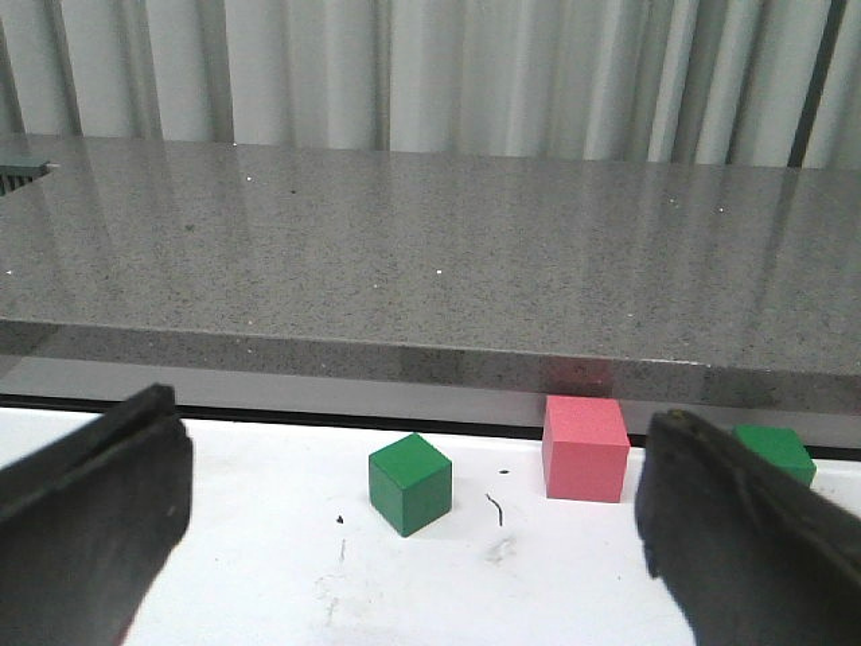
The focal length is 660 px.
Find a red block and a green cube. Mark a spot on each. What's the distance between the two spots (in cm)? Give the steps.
Red block: pixel (584, 444), depth: about 51.9 cm
Green cube: pixel (408, 471), depth: about 50.3 cm
Difference across the image: about 13.9 cm
Depth difference = 51.9 - 50.3 = 1.6 cm
Total distance = sqrt(difference across the image^2 + depth difference^2) = sqrt(13.9^2 + 1.6^2) = 14.0 cm
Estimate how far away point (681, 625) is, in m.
0.448
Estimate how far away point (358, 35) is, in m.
1.076
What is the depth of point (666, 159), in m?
1.126
